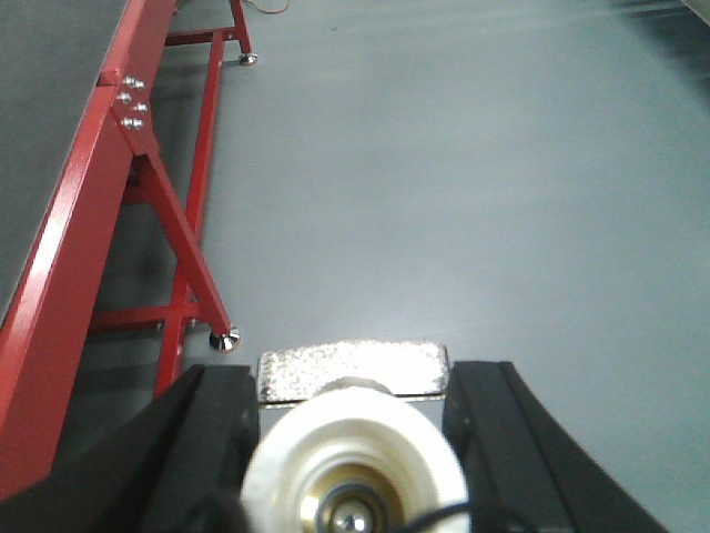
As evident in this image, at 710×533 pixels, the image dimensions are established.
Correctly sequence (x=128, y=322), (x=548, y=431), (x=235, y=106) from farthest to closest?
(x=235, y=106) > (x=128, y=322) > (x=548, y=431)

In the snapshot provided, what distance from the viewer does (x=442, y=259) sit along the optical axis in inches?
57.79

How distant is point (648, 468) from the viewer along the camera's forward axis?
1113 mm

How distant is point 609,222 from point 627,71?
28.50 inches

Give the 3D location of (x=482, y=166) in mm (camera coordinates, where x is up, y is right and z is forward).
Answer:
(236, 434, 1677)

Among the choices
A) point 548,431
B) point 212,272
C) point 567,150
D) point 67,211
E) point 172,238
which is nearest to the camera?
point 548,431

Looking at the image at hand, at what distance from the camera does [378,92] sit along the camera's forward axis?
6.352 ft

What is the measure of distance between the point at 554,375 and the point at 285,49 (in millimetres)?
1570

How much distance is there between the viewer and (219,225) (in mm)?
1597

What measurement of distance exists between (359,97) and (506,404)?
189.3 cm

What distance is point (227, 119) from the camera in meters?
1.905

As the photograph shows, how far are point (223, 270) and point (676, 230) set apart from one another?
4.053 feet

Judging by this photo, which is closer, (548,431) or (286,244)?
(548,431)

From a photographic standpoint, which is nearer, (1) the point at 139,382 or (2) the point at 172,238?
(2) the point at 172,238

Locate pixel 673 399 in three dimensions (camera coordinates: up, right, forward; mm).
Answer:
(-344, 729, 1196)

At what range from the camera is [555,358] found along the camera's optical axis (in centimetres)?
127.4

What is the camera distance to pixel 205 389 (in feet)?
0.429

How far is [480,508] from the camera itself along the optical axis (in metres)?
0.093

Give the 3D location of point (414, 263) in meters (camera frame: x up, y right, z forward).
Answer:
(-0.058, 0.197, 1.466)

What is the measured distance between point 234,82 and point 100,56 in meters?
1.228

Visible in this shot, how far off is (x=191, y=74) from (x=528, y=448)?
2.184 meters

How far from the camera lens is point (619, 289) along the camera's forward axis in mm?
1375

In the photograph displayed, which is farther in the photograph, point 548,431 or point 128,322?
point 128,322
